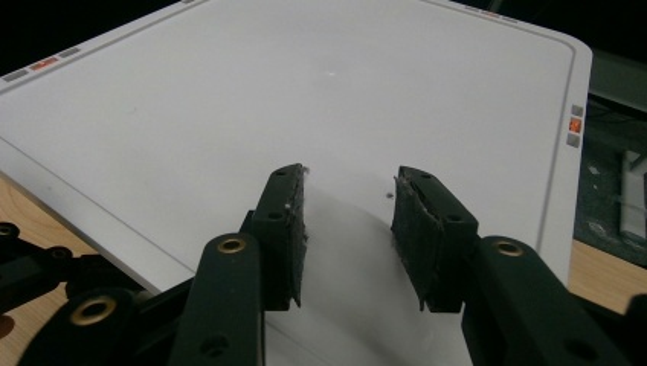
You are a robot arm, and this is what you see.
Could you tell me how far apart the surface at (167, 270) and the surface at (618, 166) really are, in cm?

163.8 cm

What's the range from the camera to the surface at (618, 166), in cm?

125.0 cm

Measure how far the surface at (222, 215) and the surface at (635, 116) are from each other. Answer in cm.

183.7 cm

